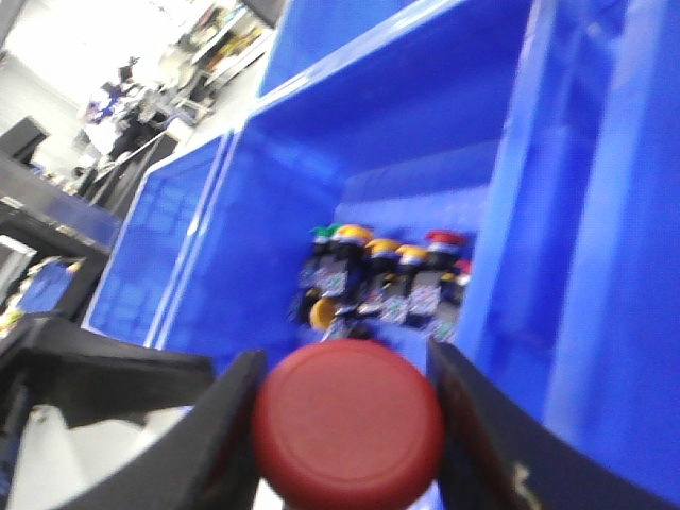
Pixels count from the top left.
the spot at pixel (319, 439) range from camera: 0.09m
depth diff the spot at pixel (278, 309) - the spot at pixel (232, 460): 0.56m
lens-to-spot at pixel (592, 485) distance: 0.06m
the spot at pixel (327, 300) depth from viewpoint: 0.58m
